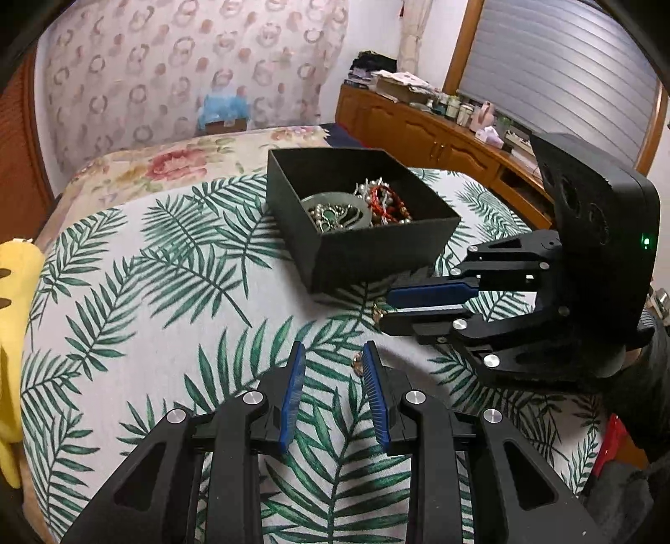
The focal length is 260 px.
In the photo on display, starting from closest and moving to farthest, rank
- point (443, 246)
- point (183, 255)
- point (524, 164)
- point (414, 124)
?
point (183, 255) → point (443, 246) → point (524, 164) → point (414, 124)

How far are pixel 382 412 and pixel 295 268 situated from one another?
140 millimetres

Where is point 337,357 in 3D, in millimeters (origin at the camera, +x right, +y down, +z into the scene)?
(1, 45, 156)

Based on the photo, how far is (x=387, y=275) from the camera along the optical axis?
0.679 ft

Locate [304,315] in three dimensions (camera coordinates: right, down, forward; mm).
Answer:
(-21, 21, 171)

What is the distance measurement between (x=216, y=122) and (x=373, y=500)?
193.9cm

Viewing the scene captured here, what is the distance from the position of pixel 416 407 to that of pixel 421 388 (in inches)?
3.48

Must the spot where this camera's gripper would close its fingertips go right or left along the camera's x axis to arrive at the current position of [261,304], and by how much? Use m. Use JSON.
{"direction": "left", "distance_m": 0.049}

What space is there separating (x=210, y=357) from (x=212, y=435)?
8.3 cm

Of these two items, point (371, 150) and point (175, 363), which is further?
point (371, 150)

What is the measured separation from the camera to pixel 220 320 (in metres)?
0.16

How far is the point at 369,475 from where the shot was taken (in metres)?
0.11

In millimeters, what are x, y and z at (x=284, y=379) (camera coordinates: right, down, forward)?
(-19, 36, 92)

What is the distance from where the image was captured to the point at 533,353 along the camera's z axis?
0.295ft

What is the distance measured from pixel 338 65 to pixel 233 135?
1.32 meters

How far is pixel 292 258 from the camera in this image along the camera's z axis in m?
0.20

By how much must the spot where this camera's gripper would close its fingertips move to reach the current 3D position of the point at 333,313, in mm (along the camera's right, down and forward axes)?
(-1, -15, 47)

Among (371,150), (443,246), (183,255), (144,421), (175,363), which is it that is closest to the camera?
(144,421)

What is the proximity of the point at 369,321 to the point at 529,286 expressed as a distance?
0.11m

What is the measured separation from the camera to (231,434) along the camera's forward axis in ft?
0.20

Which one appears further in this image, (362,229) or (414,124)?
(414,124)

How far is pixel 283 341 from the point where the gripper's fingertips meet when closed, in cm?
4.1

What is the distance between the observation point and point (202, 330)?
148 millimetres

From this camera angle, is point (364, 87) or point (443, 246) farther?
point (364, 87)

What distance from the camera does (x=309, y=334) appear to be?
163 millimetres

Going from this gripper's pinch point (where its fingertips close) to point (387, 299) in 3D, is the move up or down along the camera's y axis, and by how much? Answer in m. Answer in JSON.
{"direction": "up", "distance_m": 0.025}

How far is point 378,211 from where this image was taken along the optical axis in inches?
7.68
